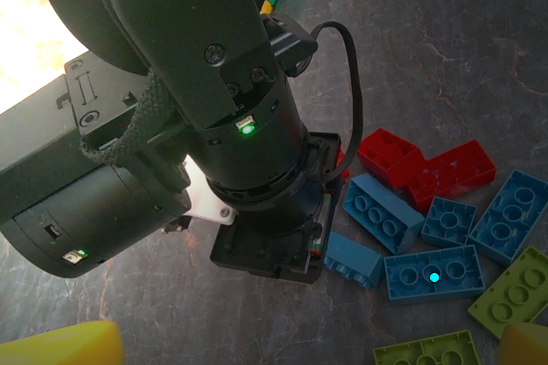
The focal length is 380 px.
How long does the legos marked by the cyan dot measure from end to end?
about 6.5 cm
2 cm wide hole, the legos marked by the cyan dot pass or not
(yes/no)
no
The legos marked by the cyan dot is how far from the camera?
about 26.8 cm
